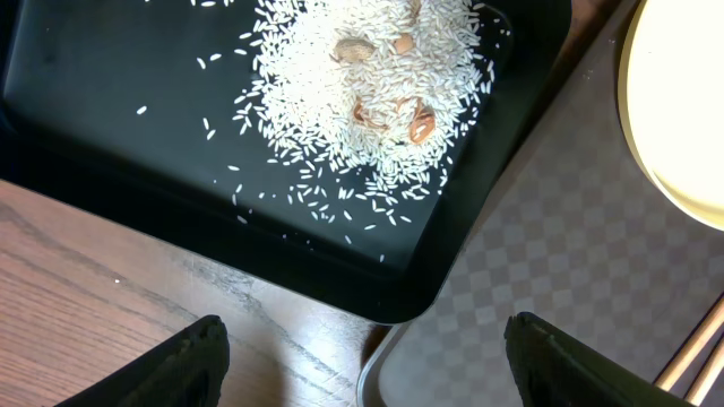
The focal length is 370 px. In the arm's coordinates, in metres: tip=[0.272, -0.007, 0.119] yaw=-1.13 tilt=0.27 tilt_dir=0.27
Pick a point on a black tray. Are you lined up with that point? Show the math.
Black tray: at (98, 55)
Going straight down, the gripper lands at: (353, 222)
Gap right in the picture ≈ -0.138 m
Gap up in the picture ≈ 0.093 m
Picture right, in the arm's axes = (cos(yaw), sin(yaw)) = (cos(-1.13), sin(-1.13)) = (0.427, -0.904)
Picture up, in the arm's axes = (-sin(yaw), cos(yaw)) = (0.904, 0.427)
Move = gap right * picture right + gap up * picture up = -0.138 * (0.427, -0.904) + 0.093 * (0.904, 0.427) = (0.025, 0.164) m
Target = tip + move = (0.272, -0.007) + (0.025, 0.164) = (0.297, 0.157) m
Length of the move = sqrt(0.025^2 + 0.164^2) = 0.166 m
Lined up (within 0.02 m)? 0.166 >= 0.02, so no
